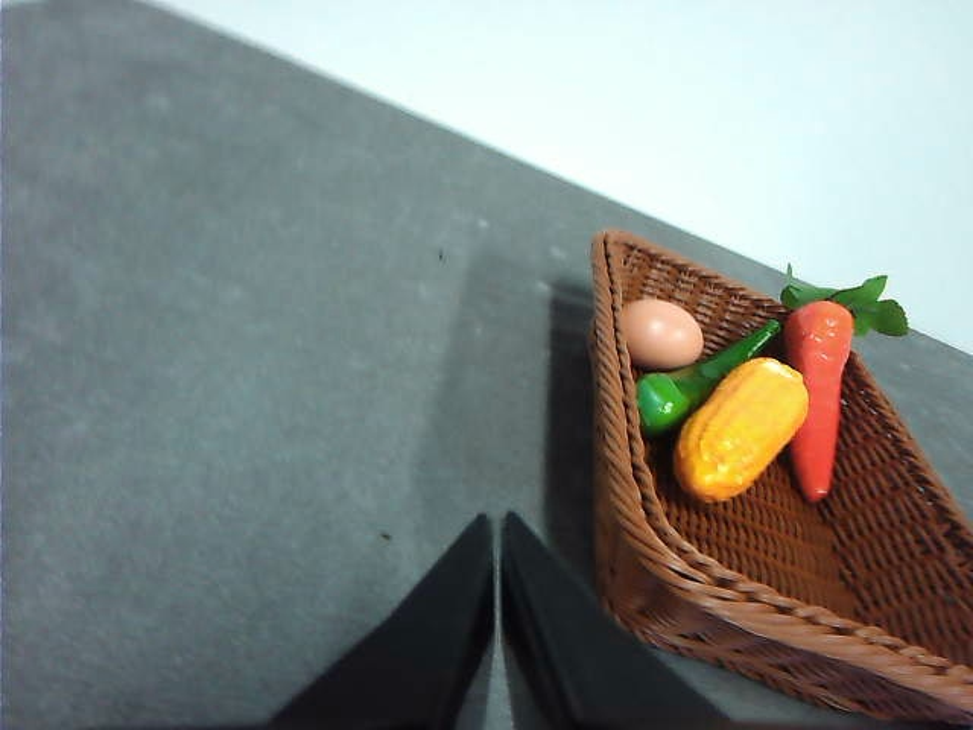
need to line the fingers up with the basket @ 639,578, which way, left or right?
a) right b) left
a)
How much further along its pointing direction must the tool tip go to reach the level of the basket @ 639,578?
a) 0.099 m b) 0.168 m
a)
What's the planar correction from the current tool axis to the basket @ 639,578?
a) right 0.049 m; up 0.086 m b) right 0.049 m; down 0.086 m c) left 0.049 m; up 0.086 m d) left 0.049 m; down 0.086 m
b)
